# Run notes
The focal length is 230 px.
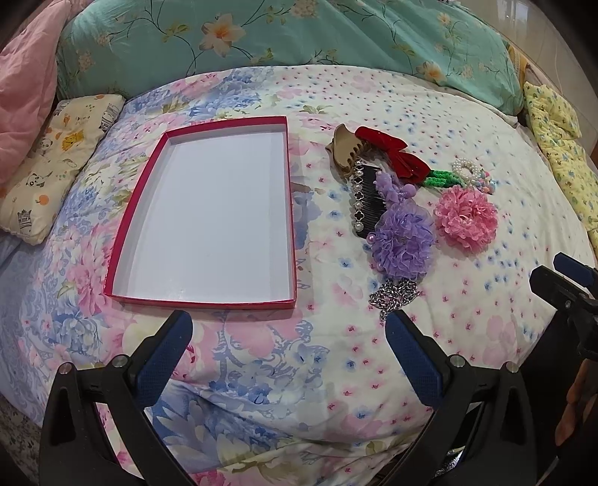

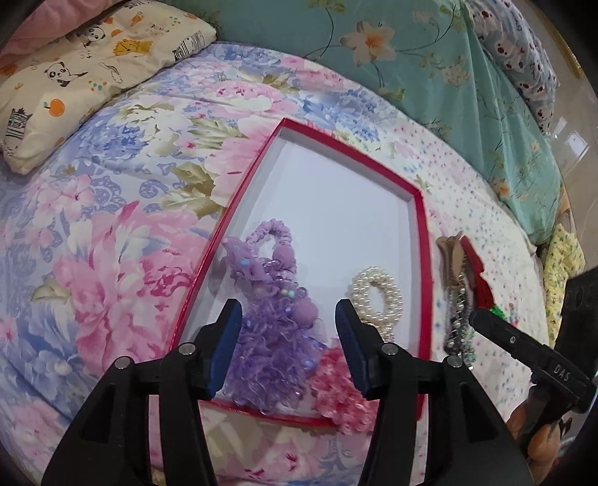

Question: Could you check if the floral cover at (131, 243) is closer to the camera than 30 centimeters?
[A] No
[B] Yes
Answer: [B]

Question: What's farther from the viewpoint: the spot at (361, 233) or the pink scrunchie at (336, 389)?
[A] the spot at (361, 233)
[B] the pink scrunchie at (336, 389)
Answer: [A]

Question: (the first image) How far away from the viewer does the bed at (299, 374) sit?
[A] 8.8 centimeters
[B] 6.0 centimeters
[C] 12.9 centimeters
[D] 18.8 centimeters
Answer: [D]

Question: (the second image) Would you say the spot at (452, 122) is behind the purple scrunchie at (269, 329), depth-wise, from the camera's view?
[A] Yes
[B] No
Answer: [A]

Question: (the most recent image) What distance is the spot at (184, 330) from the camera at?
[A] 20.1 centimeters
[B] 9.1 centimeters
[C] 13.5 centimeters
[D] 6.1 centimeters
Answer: [C]

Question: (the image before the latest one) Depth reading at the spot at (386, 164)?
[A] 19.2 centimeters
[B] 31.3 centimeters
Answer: [B]

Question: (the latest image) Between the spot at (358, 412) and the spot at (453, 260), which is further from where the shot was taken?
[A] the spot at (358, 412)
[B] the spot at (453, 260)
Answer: [B]

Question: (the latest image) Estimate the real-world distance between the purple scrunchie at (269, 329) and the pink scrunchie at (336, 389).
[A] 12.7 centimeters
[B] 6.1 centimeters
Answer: [B]

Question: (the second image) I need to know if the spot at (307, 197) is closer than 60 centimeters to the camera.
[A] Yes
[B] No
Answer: [A]

